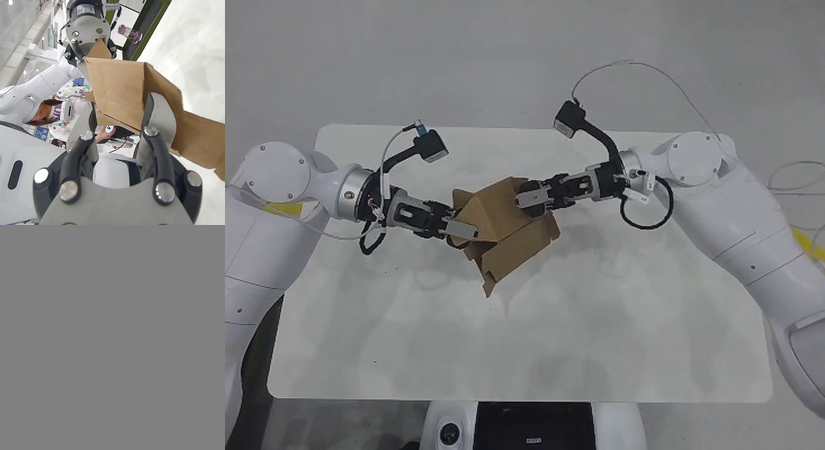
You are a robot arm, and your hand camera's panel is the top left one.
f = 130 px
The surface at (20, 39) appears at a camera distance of 5.17 meters.
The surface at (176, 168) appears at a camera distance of 0.07 meters.
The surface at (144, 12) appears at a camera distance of 0.97 meters.
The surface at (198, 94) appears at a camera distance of 0.29 meters.
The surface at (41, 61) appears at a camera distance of 5.23 meters.
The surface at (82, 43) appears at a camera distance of 0.20 meters.
